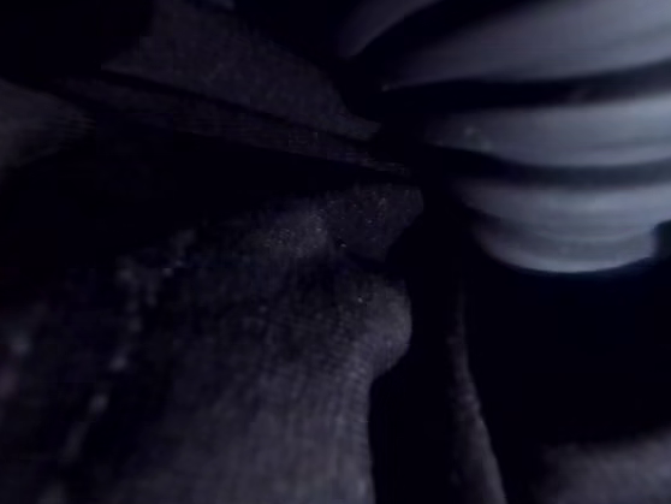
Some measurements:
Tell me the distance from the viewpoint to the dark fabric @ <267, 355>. 2.1 inches
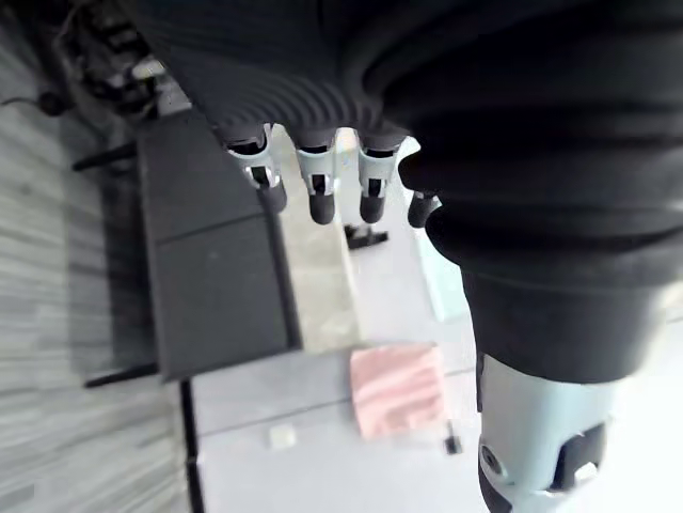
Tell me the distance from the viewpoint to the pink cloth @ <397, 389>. 44.4 inches
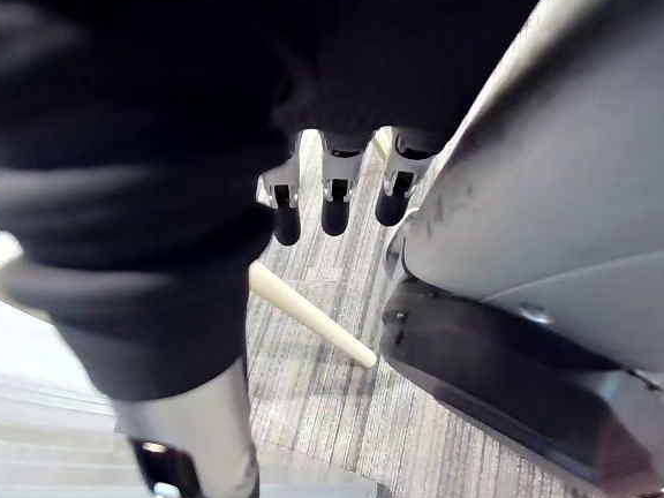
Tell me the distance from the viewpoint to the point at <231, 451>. 3.1 inches
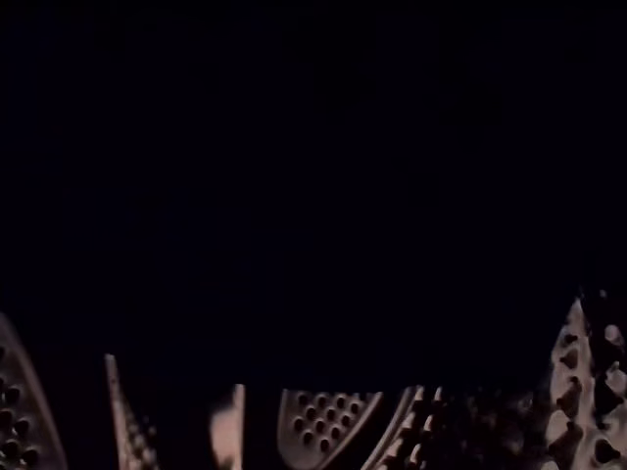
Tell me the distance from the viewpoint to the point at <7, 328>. 4.1 inches
